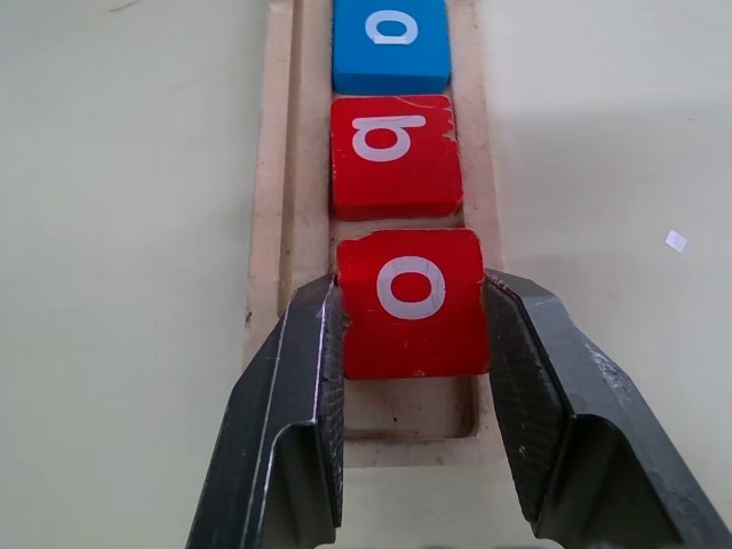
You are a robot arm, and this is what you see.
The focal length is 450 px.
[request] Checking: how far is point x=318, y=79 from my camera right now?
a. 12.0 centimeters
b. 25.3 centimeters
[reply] a
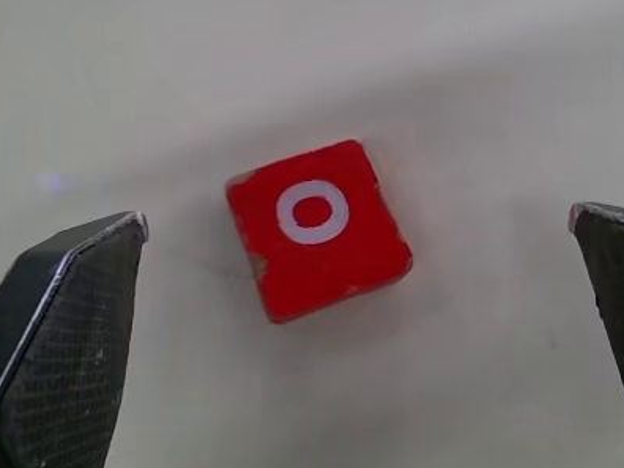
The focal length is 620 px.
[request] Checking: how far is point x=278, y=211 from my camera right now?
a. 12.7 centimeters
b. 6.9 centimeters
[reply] a
